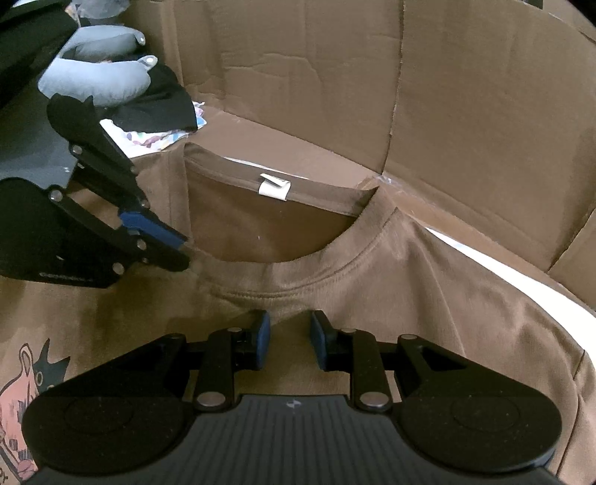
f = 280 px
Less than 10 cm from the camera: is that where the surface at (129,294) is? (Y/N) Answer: N
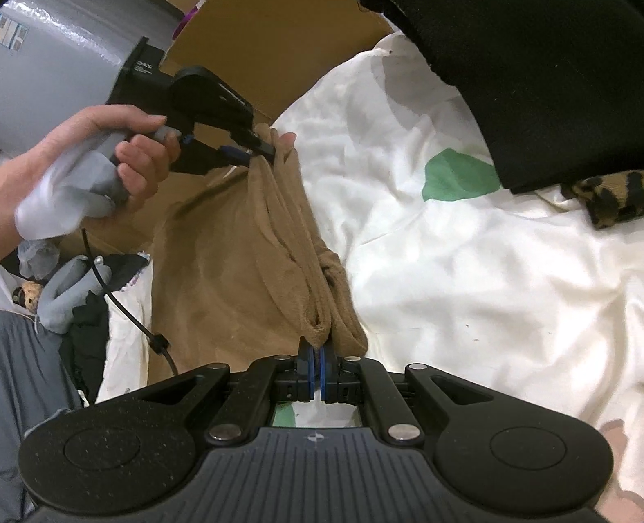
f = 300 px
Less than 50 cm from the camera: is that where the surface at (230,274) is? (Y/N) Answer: Y
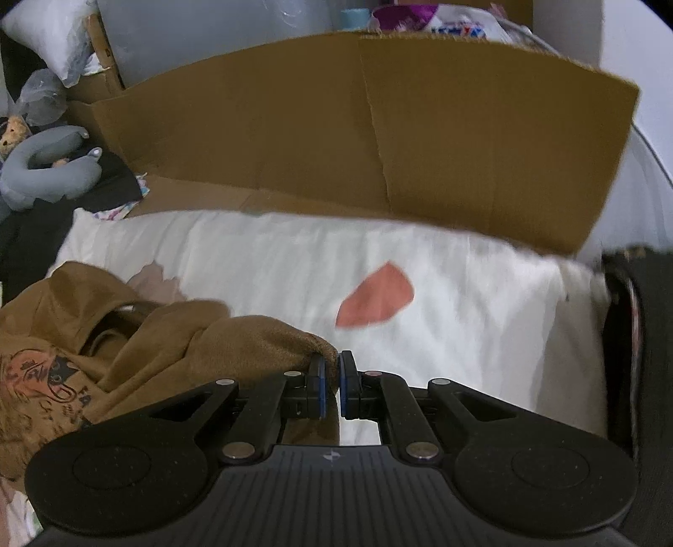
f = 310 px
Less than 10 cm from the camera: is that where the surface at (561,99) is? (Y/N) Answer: N
